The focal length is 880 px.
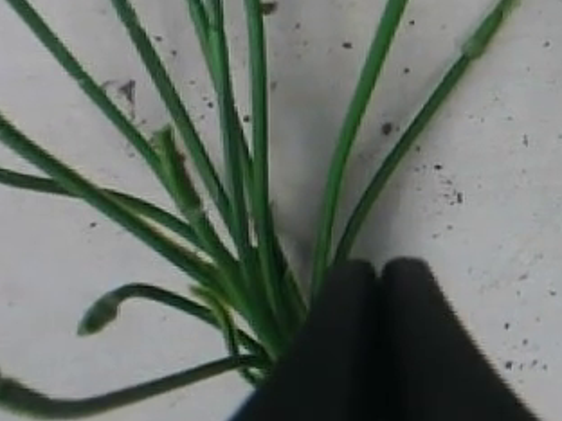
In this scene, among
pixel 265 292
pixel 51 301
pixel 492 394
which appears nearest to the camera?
pixel 492 394

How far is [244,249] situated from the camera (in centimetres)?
20.2

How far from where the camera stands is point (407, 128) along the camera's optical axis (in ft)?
0.72

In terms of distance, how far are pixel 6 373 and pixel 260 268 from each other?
7.8 centimetres

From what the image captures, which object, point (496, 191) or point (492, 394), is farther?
point (496, 191)

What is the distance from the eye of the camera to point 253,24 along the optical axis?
0.20m

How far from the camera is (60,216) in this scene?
227mm

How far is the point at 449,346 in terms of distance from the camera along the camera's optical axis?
93mm

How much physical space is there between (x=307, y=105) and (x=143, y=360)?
8.0 centimetres

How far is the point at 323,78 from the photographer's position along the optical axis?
0.21m

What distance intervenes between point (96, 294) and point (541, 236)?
114 millimetres

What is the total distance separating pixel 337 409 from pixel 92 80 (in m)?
0.15

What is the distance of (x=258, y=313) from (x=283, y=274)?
0.46 inches

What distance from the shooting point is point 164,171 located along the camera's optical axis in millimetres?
217

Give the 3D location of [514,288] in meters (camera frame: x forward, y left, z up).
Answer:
(0.234, -0.061, -0.021)

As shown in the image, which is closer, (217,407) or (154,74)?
(154,74)

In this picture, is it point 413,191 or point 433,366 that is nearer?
point 433,366

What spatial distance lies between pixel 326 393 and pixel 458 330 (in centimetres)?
1.9

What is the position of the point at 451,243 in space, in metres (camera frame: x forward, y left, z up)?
(0.229, -0.044, -0.009)

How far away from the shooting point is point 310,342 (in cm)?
9.5

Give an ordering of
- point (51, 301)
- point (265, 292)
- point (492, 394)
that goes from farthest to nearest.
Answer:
point (51, 301)
point (265, 292)
point (492, 394)

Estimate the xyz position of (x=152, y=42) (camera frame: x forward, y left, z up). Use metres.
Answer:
(0.212, 0.031, 0.040)

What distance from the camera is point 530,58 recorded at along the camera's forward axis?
0.21 m
